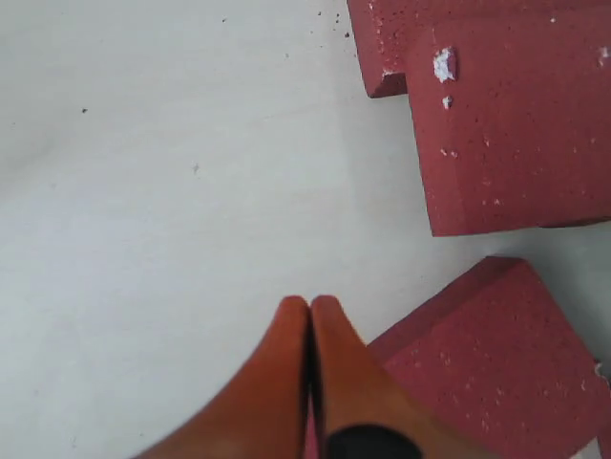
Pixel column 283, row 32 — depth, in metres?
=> 0.349 m.
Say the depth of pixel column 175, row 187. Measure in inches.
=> 13.0 in.
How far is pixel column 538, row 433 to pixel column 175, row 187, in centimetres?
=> 27.2 cm.
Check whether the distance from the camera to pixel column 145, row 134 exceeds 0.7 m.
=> No.
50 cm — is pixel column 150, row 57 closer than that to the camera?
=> Yes.
